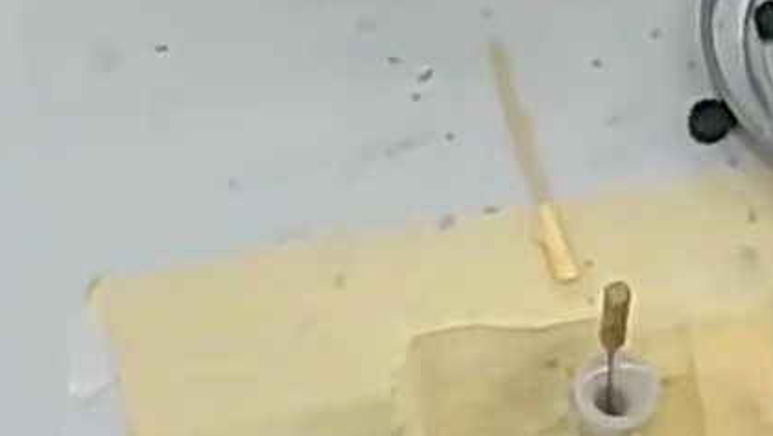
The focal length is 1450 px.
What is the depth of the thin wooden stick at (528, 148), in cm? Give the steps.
Endpoints: (488, 47), (569, 285)
Physical size: about 5.5 cm
Size in the image = sqrt((569 - 488)^2 + (285 - 47)^2) = 251 px
Depth = focal length * physical size / size in the image = 1450 * 5.5 / 251 = 31.8 cm
